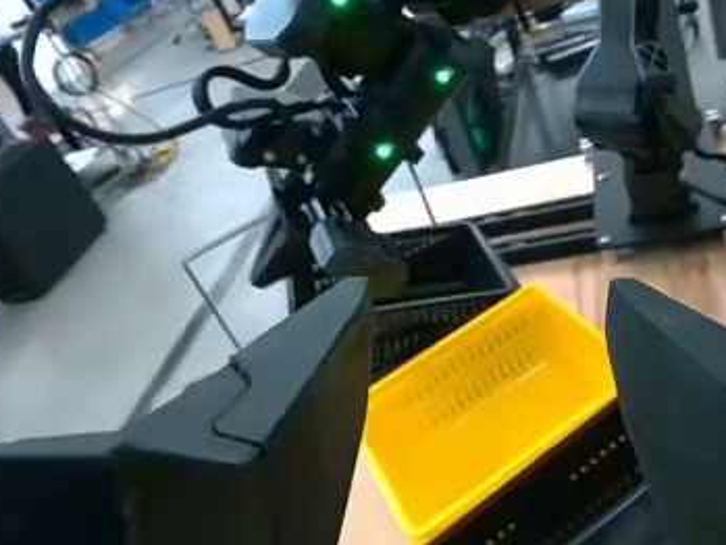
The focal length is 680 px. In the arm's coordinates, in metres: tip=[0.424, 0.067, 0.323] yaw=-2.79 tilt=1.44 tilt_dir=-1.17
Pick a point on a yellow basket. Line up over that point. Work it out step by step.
Yellow basket: at (498, 394)
Where the gripper would land: below the picture
Gap right in the picture ≈ -0.066 m
Gap up in the picture ≈ 0.241 m
Picture right, in the arm's axes = (cos(yaw), sin(yaw)) = (cos(-2.79), sin(-2.79)) = (-0.939, -0.344)
Picture up, in the arm's axes = (-sin(yaw), cos(yaw)) = (0.344, -0.939)
Move = gap right × picture right + gap up × picture up = -0.066 × (-0.939, -0.344) + 0.241 × (0.344, -0.939) = (0.145, -0.204) m
Goal = tip + move = (0.424, 0.067) + (0.145, -0.204) = (0.569, -0.137) m
Distance to move = √(0.145² + (-0.204)²) = 0.250 m
Lined up before moving (within 0.02 m)? 0.250 ≥ 0.02, so no
